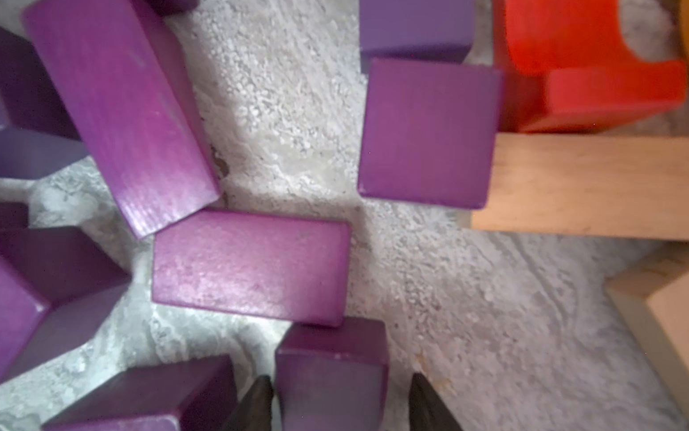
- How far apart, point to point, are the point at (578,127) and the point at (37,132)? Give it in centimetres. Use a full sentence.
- distance from the point at (578,127) to the point at (37,132) is roughly 14.7 cm
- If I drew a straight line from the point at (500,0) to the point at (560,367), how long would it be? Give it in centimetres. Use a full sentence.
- A string stretched from the point at (500,0) to the point at (560,367) would measure 10.4 cm.
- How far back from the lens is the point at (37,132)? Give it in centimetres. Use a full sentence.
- In camera coordinates, the point at (37,132) has a depth of 8.2 cm.
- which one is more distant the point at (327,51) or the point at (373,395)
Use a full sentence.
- Between the point at (327,51) and the point at (373,395), the greater distance from the camera belongs to the point at (327,51).
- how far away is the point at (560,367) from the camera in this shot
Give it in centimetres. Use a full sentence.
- The point at (560,367) lies at roughly 9.5 cm from the camera.
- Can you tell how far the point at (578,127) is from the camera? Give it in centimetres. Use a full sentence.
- From the viewpoint of this photo, the point at (578,127) is 7.9 cm away.
